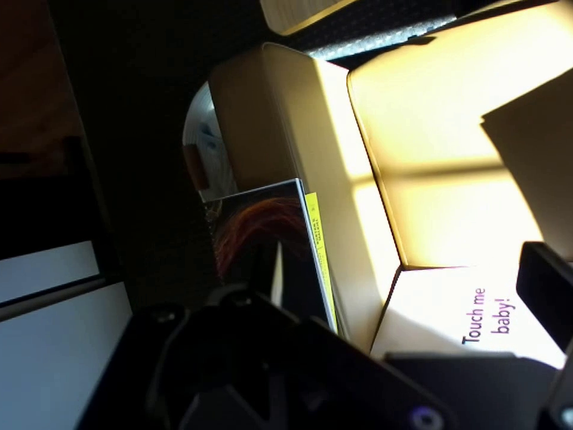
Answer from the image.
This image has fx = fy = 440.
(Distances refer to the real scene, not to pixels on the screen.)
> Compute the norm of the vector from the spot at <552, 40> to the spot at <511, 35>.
Approximately 0.05 m.
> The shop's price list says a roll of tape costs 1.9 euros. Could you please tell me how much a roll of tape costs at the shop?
A roll of tape costs 1.9 euros.
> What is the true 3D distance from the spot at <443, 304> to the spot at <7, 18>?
Somewhere around 2.37 m.
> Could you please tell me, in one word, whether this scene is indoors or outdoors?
Indoors
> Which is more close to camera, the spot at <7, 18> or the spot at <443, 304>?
That would be the spot at <443, 304>.
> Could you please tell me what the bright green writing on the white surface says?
The writing is actually purple rather than green, and it says "Touch me baby!".
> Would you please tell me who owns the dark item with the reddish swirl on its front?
I'm sorry, but I can't tell who owns it from the photo.
